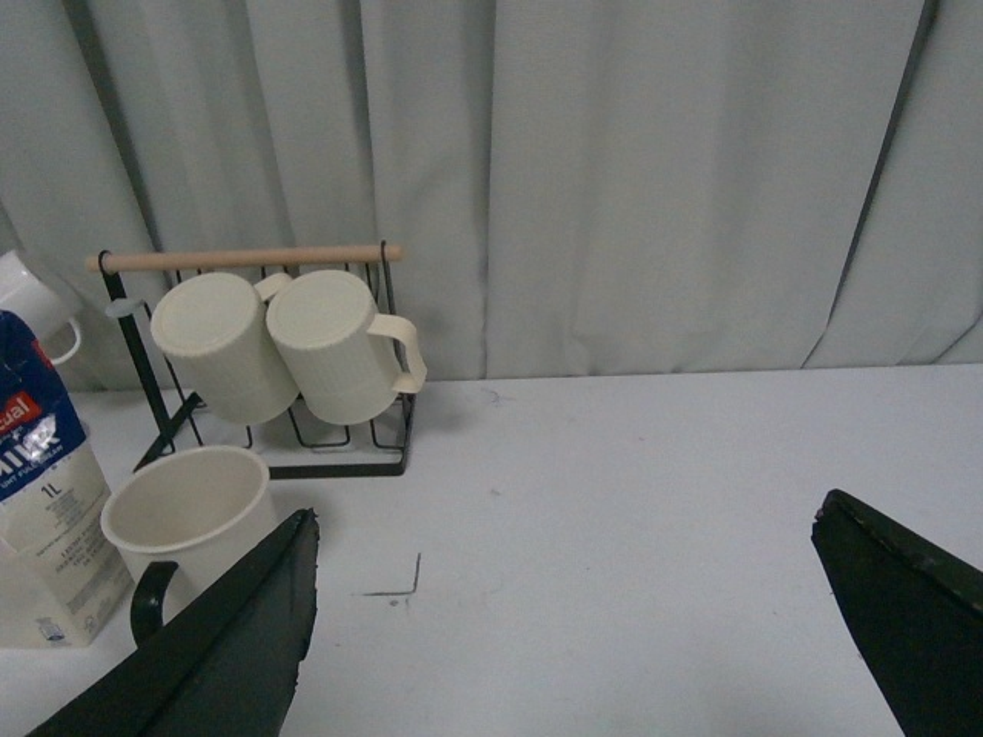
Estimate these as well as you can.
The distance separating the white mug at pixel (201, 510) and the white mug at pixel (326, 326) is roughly fifteen centimetres.
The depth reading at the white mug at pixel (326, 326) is forty-one centimetres.
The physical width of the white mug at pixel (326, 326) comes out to eight centimetres.
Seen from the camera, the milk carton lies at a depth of thirty-six centimetres.
